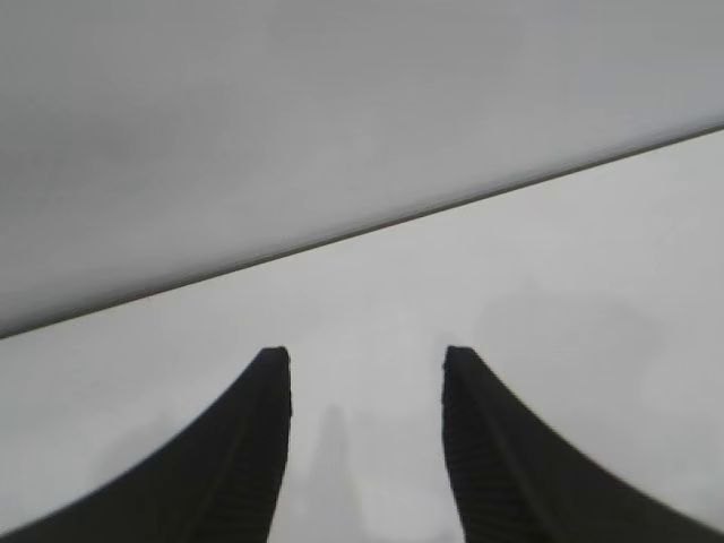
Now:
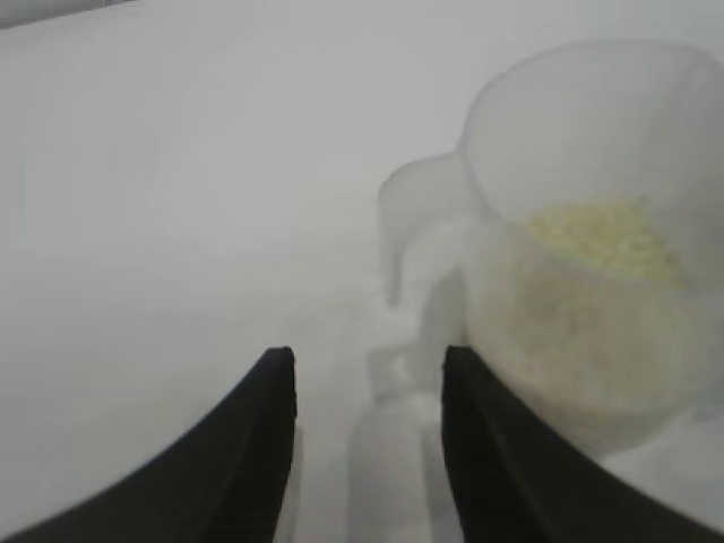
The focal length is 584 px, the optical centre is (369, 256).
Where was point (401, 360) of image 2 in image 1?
out of view
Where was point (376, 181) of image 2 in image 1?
out of view
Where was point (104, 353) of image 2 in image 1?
out of view
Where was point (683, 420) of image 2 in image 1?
out of view
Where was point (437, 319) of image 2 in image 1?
out of view
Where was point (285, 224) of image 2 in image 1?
out of view
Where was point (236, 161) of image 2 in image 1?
out of view
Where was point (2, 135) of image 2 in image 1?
out of view
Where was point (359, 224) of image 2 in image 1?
out of view
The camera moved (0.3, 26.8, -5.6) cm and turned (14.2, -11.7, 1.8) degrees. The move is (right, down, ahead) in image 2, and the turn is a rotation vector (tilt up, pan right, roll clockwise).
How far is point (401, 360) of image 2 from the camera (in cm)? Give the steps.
In image 1: out of view, so can't triangulate
Estimated depth ≈ 17.5 cm
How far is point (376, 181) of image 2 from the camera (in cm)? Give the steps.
In image 1: out of view, so can't triangulate
Estimated depth ≈ 22.7 cm
